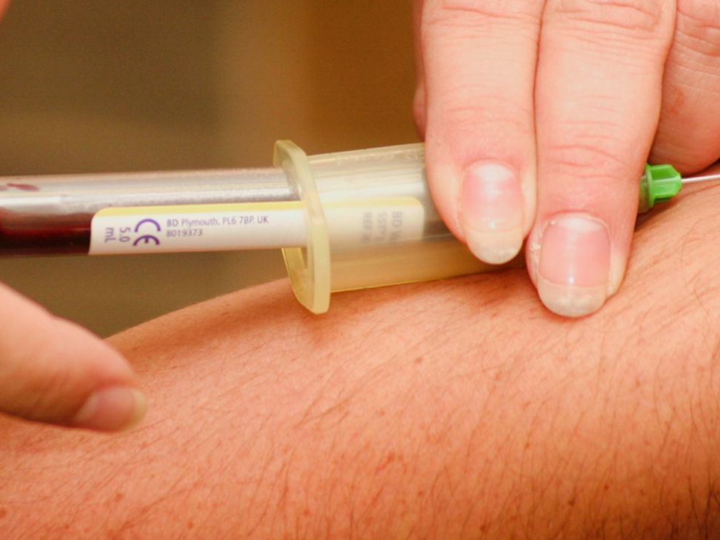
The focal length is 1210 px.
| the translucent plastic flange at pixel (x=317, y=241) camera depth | 18.1 centimetres. |
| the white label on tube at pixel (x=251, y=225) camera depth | 18.1 centimetres. |
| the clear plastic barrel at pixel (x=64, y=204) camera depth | 17.8 centimetres. |
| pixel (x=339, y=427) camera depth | 18.5 centimetres. |
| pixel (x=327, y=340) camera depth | 19.6 centimetres. |
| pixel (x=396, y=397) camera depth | 18.6 centimetres. |
